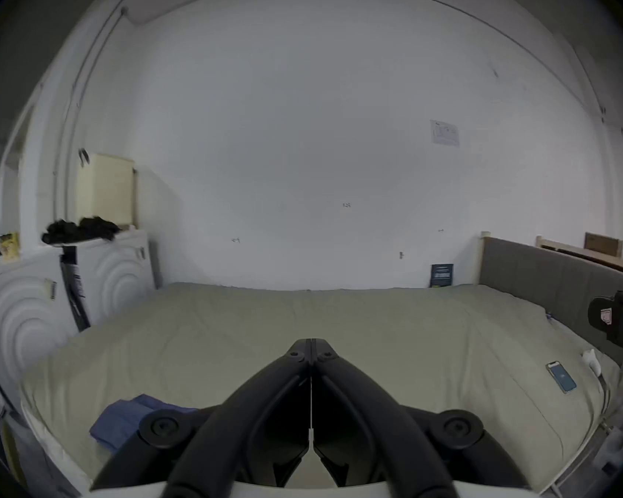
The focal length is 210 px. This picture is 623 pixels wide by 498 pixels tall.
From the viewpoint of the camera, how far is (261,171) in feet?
3.76

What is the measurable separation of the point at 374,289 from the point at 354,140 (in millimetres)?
869

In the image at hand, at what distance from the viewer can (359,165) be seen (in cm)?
111.9

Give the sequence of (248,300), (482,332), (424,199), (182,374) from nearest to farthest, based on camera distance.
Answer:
(182,374)
(482,332)
(248,300)
(424,199)

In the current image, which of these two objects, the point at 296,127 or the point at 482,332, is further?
the point at 296,127

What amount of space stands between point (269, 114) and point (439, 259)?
139.0 cm

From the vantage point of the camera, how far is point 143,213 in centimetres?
121.1

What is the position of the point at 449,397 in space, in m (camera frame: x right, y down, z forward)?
(0.334, 0.359, 0.353)

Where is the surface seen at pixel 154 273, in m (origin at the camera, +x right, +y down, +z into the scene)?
(-1.167, 0.186, 1.282)

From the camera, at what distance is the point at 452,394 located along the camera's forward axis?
14.16 inches

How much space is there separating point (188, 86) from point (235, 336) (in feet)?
5.43

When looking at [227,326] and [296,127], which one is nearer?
[227,326]

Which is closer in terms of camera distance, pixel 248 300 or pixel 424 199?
pixel 248 300

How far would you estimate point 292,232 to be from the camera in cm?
119.5

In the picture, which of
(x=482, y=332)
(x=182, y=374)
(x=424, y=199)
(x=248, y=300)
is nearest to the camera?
(x=182, y=374)

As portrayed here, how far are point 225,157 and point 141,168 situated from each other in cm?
73.7

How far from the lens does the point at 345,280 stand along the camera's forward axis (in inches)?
48.40

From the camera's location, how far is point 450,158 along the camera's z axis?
107.7cm

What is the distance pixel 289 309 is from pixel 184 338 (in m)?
0.45

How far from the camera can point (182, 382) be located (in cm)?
40.7

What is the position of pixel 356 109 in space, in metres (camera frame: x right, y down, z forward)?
(0.270, -0.833, 1.059)

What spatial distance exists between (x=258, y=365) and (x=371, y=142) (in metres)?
1.21

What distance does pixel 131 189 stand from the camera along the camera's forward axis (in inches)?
42.80
